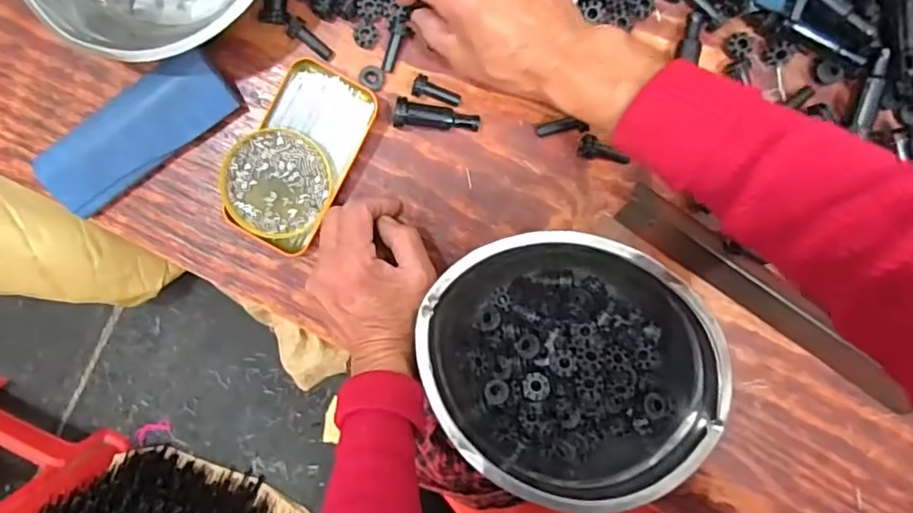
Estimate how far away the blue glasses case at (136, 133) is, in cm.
46.5
